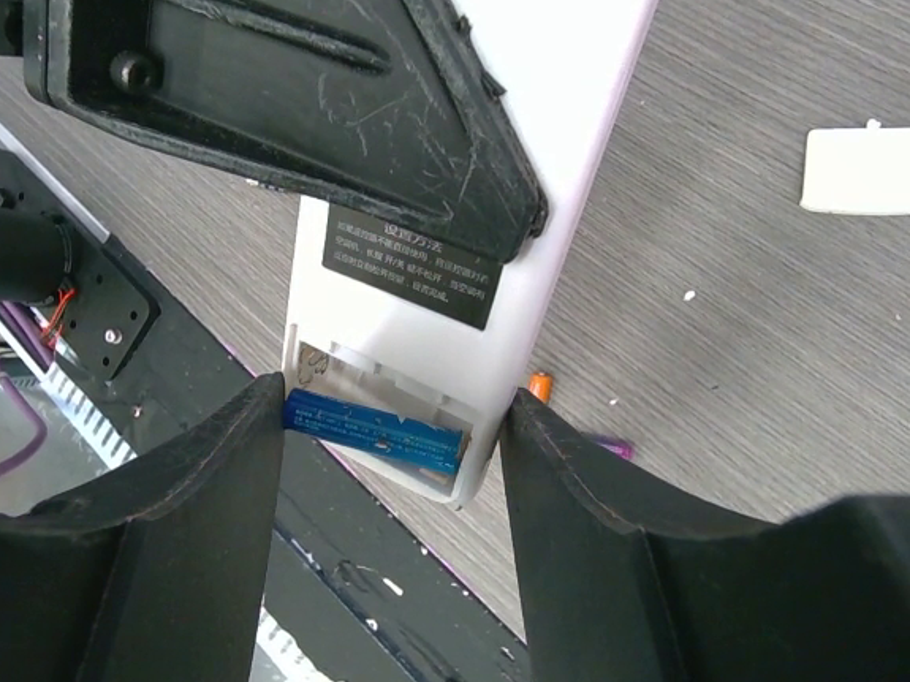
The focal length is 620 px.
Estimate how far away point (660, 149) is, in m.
0.294
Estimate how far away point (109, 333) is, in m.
0.413
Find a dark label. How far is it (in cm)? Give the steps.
Position in the image: (429, 272)
Endpoints: (326, 235), (492, 297)
Size in pixels = sqrt((492 - 326)^2 + (297 - 235)^2) = 177 px
True size: about 3.5 cm
Depth = focal length * true size / size in pixels = 620 * 3.5 / 177 = 12.3 cm
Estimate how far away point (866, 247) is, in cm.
26.3
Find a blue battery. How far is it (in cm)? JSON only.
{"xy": [345, 423], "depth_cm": 13.2}
